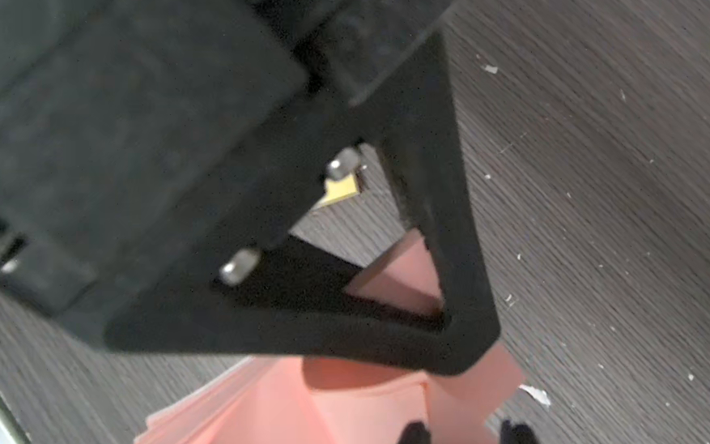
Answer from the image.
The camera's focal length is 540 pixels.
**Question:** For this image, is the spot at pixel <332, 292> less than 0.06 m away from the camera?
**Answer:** nope

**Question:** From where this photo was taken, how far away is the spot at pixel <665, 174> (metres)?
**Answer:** 0.214 m

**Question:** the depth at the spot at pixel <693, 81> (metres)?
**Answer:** 0.211 m

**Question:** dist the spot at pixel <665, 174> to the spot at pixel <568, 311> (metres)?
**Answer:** 0.070 m

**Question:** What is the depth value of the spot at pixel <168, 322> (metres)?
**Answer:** 0.089 m

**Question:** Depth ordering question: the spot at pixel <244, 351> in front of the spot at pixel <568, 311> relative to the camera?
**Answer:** yep

